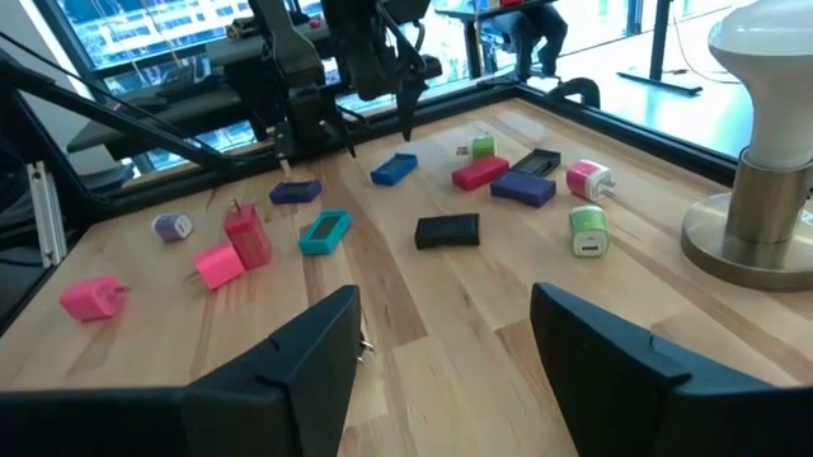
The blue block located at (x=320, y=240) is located 0.338 m from the end effector's fingertips.
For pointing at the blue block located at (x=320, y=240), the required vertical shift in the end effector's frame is down.
